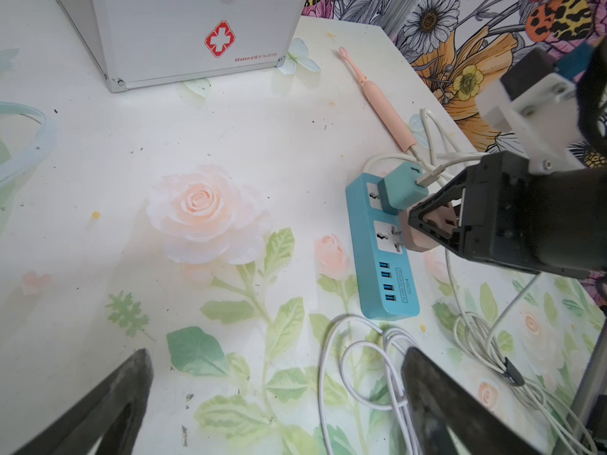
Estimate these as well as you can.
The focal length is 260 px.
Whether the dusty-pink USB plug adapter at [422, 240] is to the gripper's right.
yes
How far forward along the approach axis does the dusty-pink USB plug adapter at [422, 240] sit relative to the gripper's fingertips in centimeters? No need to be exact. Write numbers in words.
sixteen centimetres
